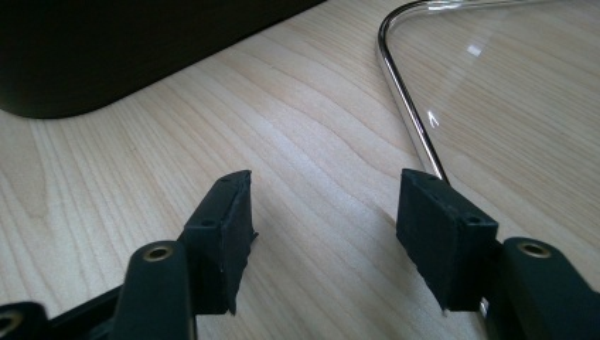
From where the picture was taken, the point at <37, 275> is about 10 centimetres away.
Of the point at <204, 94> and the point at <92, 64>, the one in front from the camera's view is the point at <92, 64>.
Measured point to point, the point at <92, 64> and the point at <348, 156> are 11 centimetres apart.
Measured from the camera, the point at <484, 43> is 16 centimetres away.
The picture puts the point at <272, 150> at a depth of 13 centimetres.
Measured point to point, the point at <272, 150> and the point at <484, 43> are 13 centimetres apart.
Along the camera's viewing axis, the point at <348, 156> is 12 centimetres out.
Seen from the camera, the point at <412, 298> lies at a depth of 10 centimetres.
